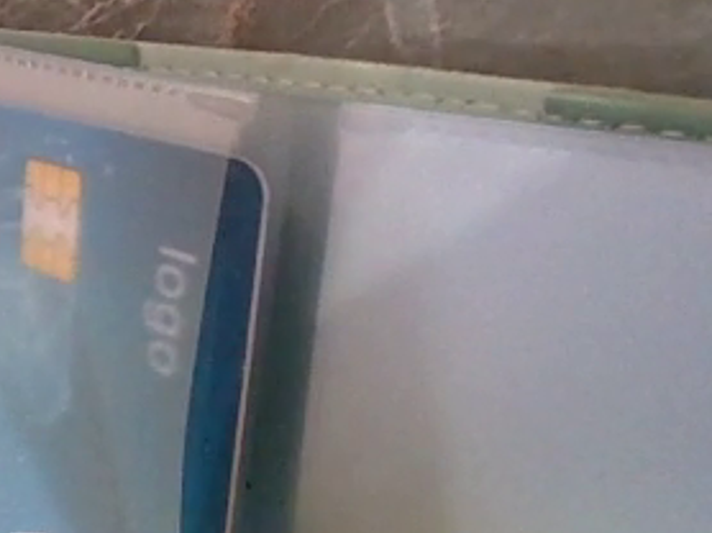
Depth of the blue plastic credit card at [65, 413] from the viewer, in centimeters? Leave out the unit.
10.5
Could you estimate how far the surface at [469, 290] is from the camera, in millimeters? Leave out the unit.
84
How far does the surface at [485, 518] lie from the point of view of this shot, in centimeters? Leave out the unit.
8.5
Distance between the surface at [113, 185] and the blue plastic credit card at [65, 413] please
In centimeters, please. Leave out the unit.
2.6
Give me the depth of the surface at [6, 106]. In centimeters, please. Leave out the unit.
10.4
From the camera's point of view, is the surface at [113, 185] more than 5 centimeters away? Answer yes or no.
Yes.
